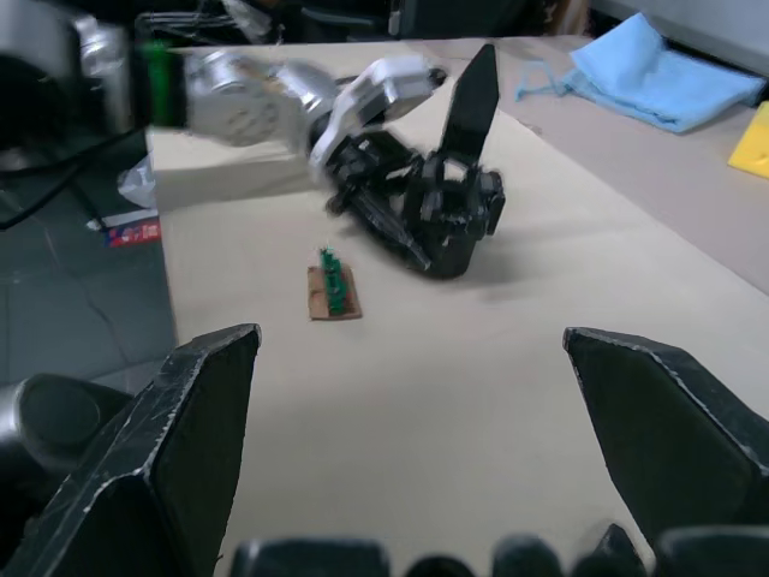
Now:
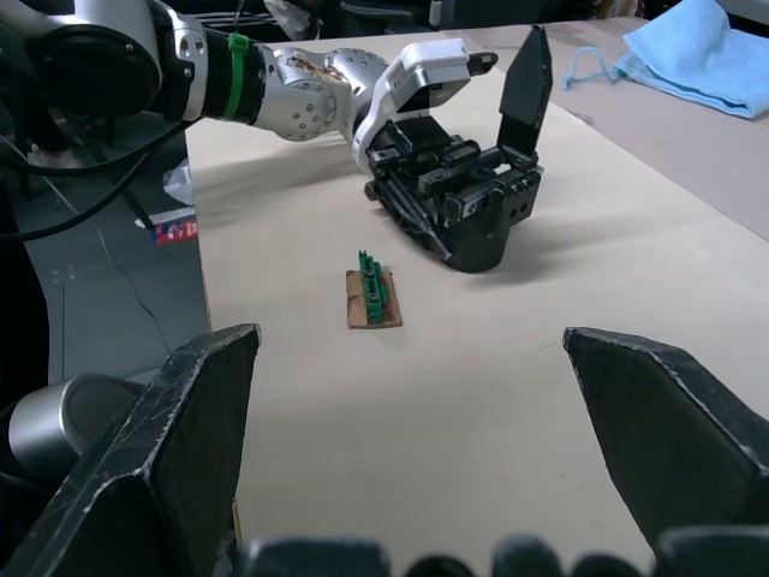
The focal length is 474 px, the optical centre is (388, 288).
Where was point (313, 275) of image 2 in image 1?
[275, 271]
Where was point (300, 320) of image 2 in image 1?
[264, 313]
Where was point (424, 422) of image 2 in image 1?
[382, 405]
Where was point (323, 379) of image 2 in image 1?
[286, 367]
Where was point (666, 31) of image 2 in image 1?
[608, 50]
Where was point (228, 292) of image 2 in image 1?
[193, 287]
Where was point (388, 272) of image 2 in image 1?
[347, 267]
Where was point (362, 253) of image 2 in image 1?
[322, 251]
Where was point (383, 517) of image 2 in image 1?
[344, 490]
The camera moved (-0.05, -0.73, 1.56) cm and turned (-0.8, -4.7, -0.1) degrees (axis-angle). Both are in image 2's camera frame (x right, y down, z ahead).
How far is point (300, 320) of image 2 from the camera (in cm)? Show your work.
Same point in image 1: (264, 313)
Lens distortion: small
Corrected for the turn = (264, 313) rotated by (0.8, 4.7, 0.1) degrees = (305, 306)
Disparity in y = 306 - 320 = -14 px
Pixels from centre = 306 - 288 = 18 px
Depth = (focal length × move down - pixels from centre × move ahead) / disparity = (474 × (-0.73) - 18 × 1.56) / (-14) = (-346.02 - 28.08) / (-14) = -374.1 / (-14) = 26.7 cm
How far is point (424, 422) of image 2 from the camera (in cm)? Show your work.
Same point in image 1: (382, 405)
Lens distortion: small
Corrected for the turn = (382, 405) rotated by (0.8, 4.7, 0.1) degrees = (421, 398)
Disparity in y = 398 - 422 = -24 px
Pixels from centre = 398 - 288 = 110 px
Depth = (focal length × move down - pixels from centre × move ahead) / disparity = (474 × (-0.73) - 110 × 1.56) / (-24) = (-346.02 - 171.6) / (-24) = -517.62 / (-24) = 21.6 cm
